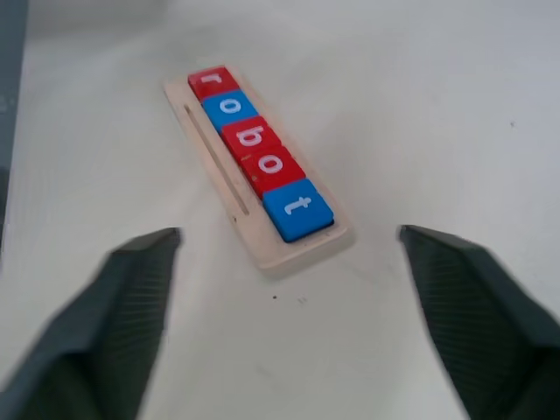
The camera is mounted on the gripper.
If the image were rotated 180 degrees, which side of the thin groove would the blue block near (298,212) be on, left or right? left
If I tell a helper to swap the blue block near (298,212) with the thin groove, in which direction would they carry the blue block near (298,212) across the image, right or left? left
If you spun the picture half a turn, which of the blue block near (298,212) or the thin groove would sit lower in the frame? the thin groove
